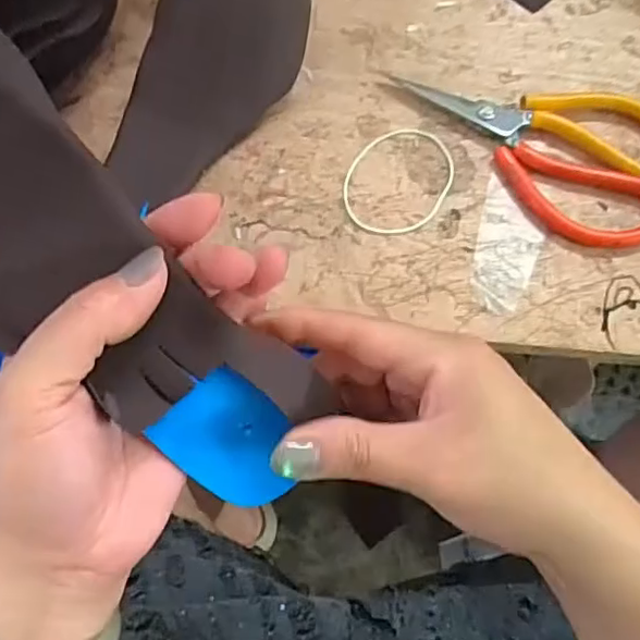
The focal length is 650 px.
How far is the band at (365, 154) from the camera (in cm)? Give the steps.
Opposite edges: (343, 181), (453, 181)
Physical size ≈ 6.8 cm
Size in pixels = 453 − 343 = 110 px
Distance from the camera = focal length × physical size / size in pixels = 650 × 6.8 / 110 = 40.2 cm
